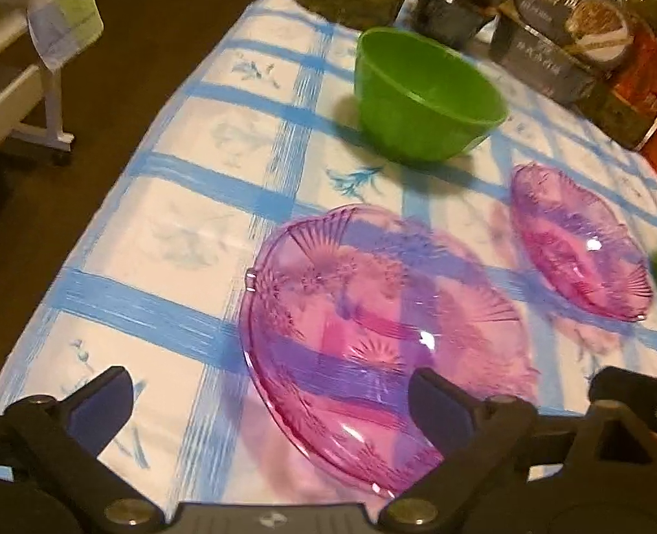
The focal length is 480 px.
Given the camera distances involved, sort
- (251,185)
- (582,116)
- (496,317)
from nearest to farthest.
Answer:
(496,317) → (251,185) → (582,116)

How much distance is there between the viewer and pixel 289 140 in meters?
0.390

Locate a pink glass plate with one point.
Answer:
[375, 338]

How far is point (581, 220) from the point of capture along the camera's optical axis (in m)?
0.457

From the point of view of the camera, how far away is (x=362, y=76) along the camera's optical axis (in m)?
0.382

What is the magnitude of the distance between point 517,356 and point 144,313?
0.223 metres

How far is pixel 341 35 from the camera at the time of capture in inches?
22.52

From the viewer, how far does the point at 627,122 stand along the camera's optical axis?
70.0cm

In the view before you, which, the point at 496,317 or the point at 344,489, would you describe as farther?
the point at 496,317

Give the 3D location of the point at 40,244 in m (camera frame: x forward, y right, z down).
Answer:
(0.787, -0.535, -0.041)

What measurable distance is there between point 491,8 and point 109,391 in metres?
0.745

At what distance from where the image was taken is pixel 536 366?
0.327m

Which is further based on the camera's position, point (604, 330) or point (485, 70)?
point (485, 70)

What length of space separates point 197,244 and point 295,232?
0.213ft

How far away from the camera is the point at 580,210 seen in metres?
0.456

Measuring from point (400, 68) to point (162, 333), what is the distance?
35.2 cm

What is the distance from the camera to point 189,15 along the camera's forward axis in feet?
4.833

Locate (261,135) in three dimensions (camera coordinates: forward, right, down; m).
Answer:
(0.381, -0.054, -0.107)
